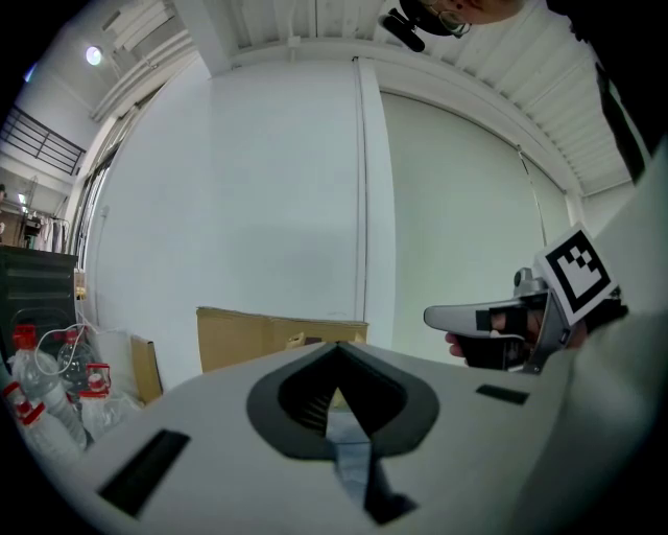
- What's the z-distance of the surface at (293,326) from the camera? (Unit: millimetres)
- ~468 mm
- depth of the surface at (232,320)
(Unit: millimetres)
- ~468 mm
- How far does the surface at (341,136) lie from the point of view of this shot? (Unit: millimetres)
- ~556 mm
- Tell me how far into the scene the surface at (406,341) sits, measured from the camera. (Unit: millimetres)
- ~708 mm
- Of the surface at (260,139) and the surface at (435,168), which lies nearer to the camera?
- the surface at (260,139)
